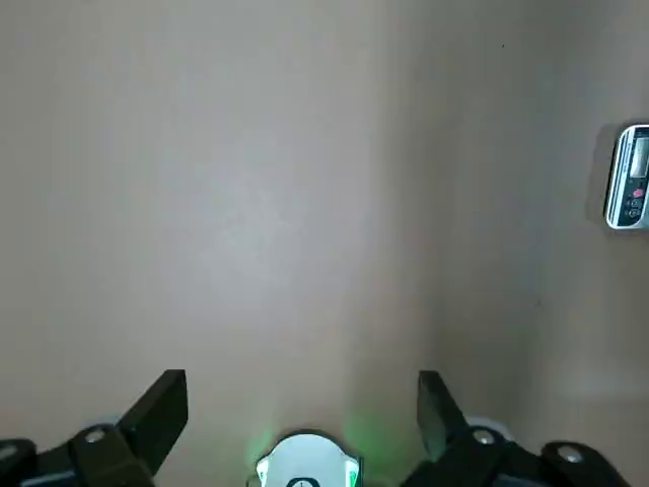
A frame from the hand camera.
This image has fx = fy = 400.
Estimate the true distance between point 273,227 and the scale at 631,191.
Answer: ~53.0 centimeters
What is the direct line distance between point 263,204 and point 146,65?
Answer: ~25.2 centimeters
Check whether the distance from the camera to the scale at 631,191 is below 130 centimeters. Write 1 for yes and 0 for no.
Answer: 1
